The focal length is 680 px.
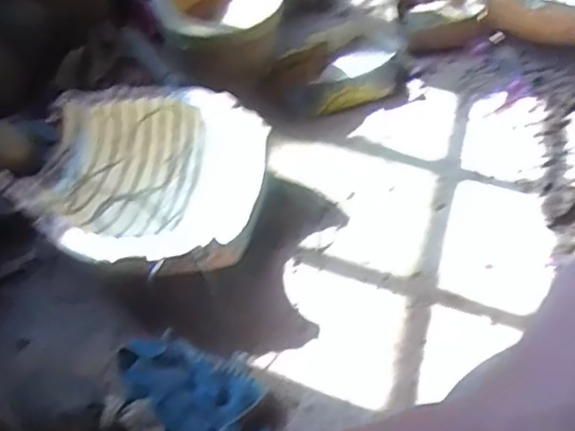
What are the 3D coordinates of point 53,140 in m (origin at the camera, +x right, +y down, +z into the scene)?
(-0.371, -0.120, 1.110)

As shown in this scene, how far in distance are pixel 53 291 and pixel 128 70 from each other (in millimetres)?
474

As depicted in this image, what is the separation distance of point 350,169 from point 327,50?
0.288m

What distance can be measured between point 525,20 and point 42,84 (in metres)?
0.887

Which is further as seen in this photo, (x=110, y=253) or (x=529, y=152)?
(x=529, y=152)

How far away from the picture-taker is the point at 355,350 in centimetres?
96.8

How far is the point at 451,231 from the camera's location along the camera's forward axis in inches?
42.22

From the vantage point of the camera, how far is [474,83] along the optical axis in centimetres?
123.9

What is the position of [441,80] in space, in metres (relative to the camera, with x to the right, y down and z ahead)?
(0.292, -0.256, 1.265)

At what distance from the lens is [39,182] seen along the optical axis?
1.030 m

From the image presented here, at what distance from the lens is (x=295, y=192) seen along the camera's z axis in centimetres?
106.8

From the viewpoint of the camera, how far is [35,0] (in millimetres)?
1207

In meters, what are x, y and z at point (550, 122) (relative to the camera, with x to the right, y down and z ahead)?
(0.458, -0.161, 1.157)

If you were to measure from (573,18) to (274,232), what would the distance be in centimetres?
67.5

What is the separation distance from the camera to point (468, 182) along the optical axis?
1.111 m

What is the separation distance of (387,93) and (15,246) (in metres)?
0.679

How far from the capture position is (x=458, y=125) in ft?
3.918

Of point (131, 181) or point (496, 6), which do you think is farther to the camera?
point (496, 6)

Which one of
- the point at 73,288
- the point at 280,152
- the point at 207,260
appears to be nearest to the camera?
the point at 207,260

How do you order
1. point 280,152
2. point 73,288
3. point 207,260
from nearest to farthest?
point 207,260 → point 73,288 → point 280,152

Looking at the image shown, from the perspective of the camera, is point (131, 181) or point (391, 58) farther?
point (391, 58)

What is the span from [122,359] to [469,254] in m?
0.527

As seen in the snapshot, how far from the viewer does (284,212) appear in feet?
3.483
